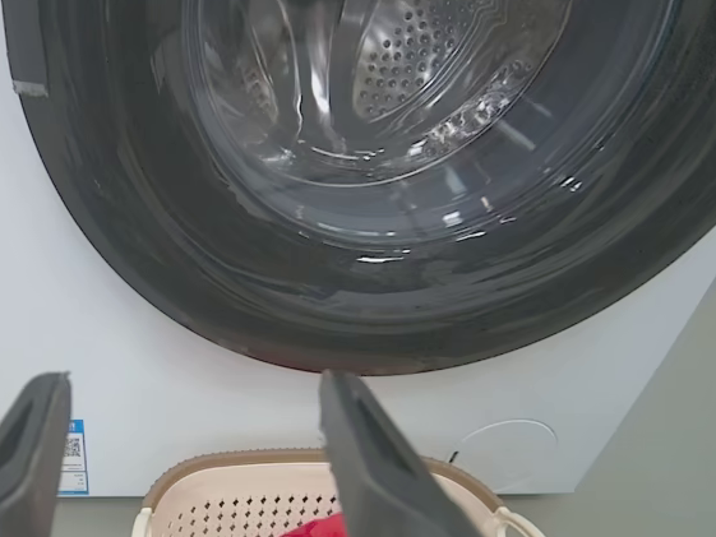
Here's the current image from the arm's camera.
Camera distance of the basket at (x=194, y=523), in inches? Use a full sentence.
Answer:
From where the picture was taken, the basket at (x=194, y=523) is about 20.5 in away.
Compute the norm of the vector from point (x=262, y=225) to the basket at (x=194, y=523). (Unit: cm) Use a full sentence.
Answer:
Point (x=262, y=225) and the basket at (x=194, y=523) sit about 27.4 cm from each other.
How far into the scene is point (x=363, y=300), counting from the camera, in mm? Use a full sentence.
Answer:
From the viewpoint of this photo, point (x=363, y=300) is 489 mm away.
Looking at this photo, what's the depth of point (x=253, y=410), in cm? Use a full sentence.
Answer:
Relative to the camera, point (x=253, y=410) sits at a depth of 56.2 cm.
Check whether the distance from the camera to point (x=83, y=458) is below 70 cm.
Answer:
Yes.
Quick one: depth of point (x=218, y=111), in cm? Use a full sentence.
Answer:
The distance between the lens and point (x=218, y=111) is 42.8 cm.
